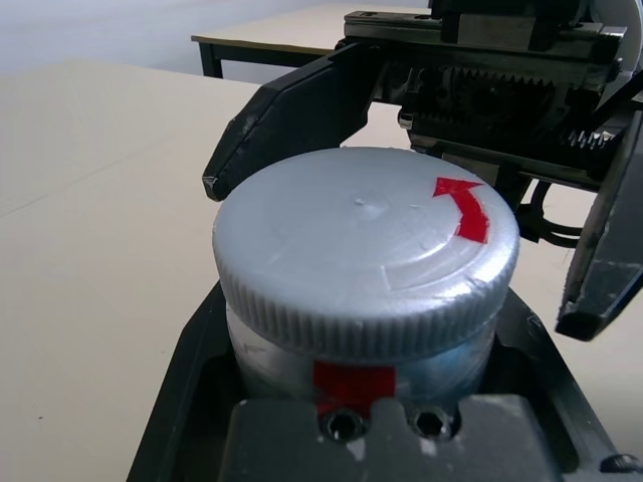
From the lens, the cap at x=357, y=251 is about 2.7 in away.
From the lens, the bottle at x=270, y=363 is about 2.8 in away.
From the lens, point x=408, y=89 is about 5.8 in away.
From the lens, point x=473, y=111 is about 5.4 in away.
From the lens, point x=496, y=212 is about 3.0 in away.
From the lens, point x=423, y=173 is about 3.4 in away.
